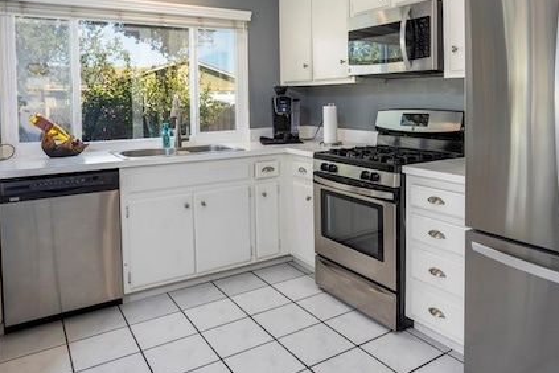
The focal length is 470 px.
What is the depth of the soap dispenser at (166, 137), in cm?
340.2
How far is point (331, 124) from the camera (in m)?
3.512
